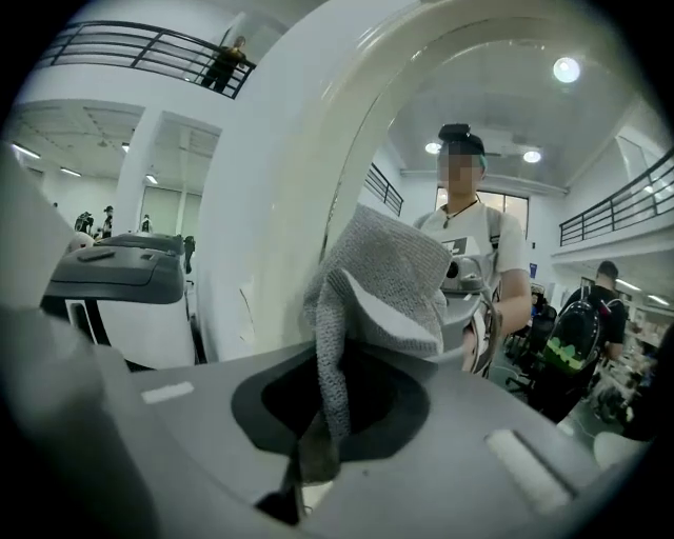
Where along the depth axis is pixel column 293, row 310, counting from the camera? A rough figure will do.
12 cm
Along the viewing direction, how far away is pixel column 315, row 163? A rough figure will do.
11 cm
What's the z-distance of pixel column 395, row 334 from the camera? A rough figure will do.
8 cm
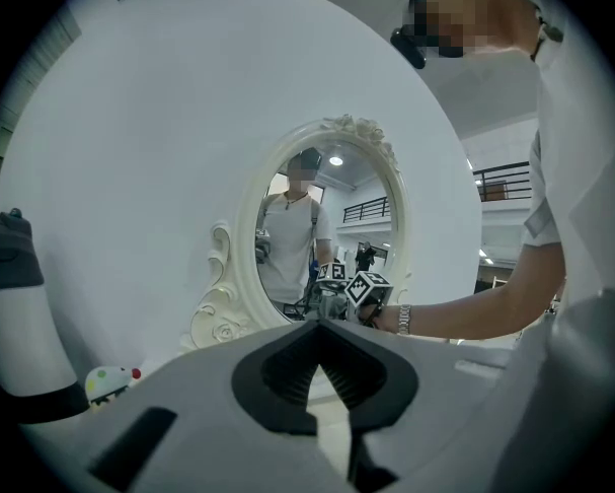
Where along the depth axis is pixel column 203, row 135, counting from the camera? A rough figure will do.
28 cm
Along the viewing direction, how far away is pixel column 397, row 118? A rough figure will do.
47 cm
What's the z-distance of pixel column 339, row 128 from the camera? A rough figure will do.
36 cm
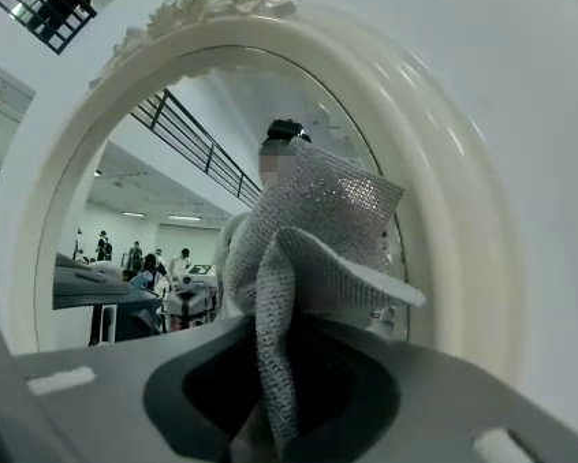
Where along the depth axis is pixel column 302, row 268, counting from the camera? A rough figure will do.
9 cm
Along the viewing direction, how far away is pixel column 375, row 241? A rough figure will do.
10 cm
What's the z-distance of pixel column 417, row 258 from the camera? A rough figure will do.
8 cm
